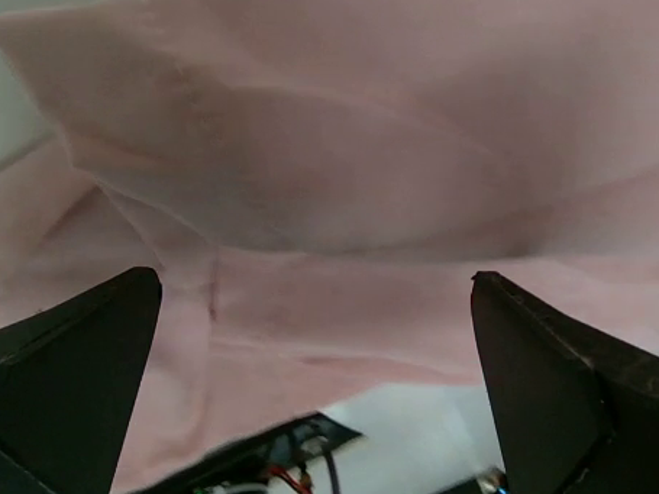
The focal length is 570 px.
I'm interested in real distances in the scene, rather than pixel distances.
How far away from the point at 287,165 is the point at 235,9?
39 mm

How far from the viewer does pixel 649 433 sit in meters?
0.07

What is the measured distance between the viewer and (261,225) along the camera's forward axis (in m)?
0.15

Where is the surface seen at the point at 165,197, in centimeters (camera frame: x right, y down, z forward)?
(-4.1, -1.2, 14.3)

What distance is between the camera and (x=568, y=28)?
0.14m

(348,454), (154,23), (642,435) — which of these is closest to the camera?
(642,435)

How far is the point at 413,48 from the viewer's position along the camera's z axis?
5.21 inches

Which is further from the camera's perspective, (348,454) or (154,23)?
(348,454)

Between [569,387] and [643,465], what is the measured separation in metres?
0.02

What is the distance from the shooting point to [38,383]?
0.304 feet

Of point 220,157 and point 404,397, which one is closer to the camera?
point 220,157

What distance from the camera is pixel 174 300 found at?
19.6 cm

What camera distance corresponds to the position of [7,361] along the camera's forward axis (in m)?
0.09

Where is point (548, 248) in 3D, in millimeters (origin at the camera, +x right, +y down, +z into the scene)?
(66, 0, 170)

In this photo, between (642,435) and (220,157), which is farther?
(220,157)

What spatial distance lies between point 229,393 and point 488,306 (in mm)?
161

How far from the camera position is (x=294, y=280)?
0.639 ft

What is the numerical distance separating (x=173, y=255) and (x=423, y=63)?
94mm

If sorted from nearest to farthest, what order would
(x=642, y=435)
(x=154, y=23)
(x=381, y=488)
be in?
(x=642, y=435)
(x=154, y=23)
(x=381, y=488)

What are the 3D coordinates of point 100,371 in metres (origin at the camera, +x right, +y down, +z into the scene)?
(-0.046, 0.025, 0.116)

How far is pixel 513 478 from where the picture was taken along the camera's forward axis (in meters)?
0.12

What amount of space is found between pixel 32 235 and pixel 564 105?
0.496ft

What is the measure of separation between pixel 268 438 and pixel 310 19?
30.6 cm
